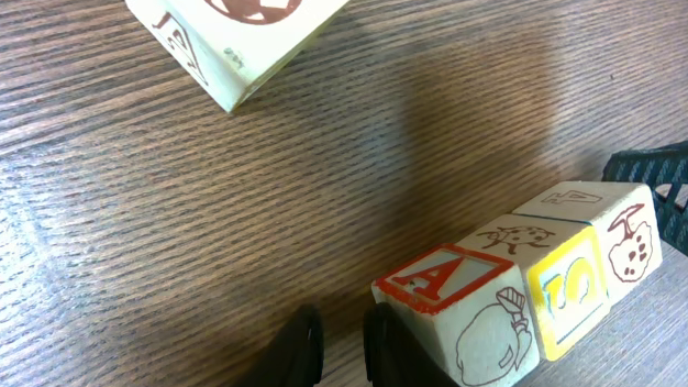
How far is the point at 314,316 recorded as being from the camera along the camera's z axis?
9.6 centimetres

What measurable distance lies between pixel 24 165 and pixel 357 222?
0.255 feet

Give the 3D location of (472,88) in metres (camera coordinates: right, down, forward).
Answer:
(0.043, -0.035, 0.119)

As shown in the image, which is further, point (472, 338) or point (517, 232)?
point (517, 232)

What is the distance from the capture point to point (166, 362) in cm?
8.6

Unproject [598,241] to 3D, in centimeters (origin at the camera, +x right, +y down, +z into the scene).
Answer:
(7.4, 1.4, 10.3)

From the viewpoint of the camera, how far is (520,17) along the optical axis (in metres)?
0.126

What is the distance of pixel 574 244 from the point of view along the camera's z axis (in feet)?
0.320

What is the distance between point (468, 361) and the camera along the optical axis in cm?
8.4

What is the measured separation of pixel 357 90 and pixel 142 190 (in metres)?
0.061

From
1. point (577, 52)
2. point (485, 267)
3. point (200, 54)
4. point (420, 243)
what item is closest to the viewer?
point (200, 54)

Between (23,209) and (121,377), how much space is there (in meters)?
0.043

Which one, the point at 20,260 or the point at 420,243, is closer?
the point at 20,260

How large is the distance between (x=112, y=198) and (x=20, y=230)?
0.018 meters

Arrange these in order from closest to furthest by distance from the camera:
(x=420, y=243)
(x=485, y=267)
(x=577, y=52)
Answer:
1. (x=485, y=267)
2. (x=420, y=243)
3. (x=577, y=52)

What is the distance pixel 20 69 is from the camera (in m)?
0.072

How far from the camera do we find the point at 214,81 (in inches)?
2.89

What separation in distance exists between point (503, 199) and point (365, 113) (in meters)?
0.062

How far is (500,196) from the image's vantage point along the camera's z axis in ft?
0.415

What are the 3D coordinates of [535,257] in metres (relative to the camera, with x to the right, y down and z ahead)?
(0.051, 0.017, 0.093)

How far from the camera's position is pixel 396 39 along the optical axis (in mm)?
106

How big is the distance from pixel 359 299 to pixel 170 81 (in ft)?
0.251

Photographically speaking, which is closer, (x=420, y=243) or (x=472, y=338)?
(x=472, y=338)
